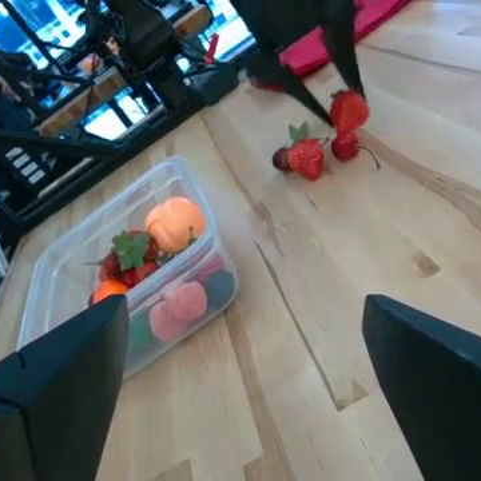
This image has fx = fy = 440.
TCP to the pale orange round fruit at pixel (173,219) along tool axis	26 centimeters
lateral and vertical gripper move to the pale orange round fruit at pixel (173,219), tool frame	Left by 5 centimeters / down by 6 centimeters
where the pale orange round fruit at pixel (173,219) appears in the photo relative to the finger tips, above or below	Above
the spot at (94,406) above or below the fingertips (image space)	Below
